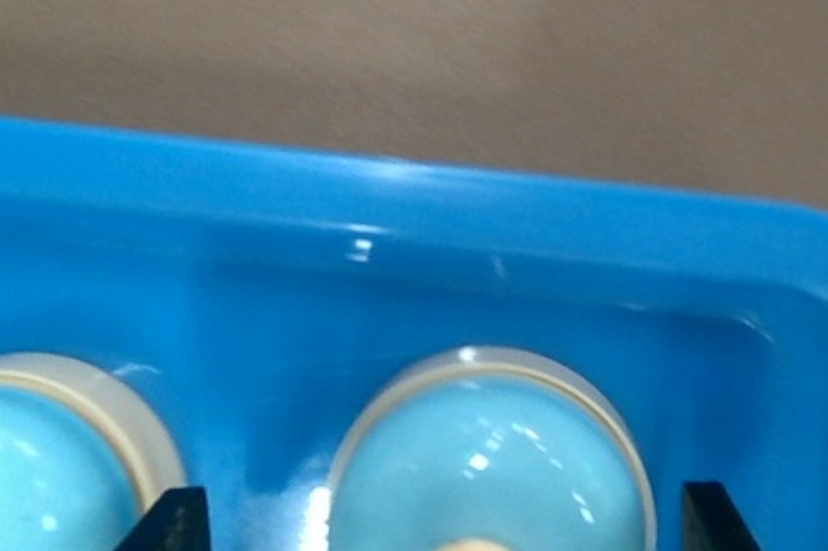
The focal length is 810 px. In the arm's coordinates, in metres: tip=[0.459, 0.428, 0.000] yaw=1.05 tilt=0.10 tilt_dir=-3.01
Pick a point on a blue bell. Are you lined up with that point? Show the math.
Blue bell: at (483, 535)
Going straight down, the gripper lands at: (444, 497)
Error right in the picture: about 0.010 m
Error up in the picture: about 0.008 m, after correcting for the viewing angle (in raw pixels, the point is below the landing spot)
Picture right, in the arm's axes = (cos(yaw), sin(yaw)) = (cos(1.05), sin(1.05)) = (0.498, 0.867)
Picture up, in the arm's axes = (-sin(yaw), cos(yaw)) = (-0.867, 0.498)
Move = error right * picture right + error up * picture up = 0.010 * (0.498, 0.867) + 0.008 * (-0.867, 0.498) = (-0.002, 0.013) m
Target = tip + move = (0.459, 0.428) + (-0.002, 0.013) = (0.457, 0.441) m
Length of the move = sqrt((-0.002)^2 + 0.013^2) = 0.013 m
Lined up (within 0.02 m)? 0.013 < 0.02, so yes
